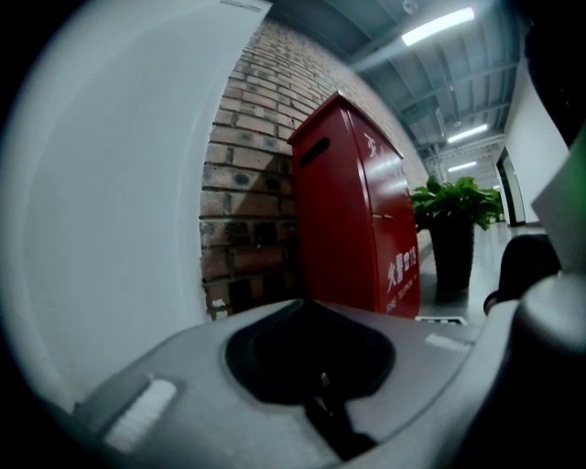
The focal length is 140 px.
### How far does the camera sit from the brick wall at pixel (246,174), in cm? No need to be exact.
29

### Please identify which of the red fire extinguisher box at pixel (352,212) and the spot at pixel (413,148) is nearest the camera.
red fire extinguisher box at pixel (352,212)

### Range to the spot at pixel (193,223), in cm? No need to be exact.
23

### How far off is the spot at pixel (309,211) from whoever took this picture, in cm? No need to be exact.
30

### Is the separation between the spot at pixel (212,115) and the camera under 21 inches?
Yes.

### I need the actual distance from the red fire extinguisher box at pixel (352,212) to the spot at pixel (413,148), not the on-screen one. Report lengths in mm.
3448

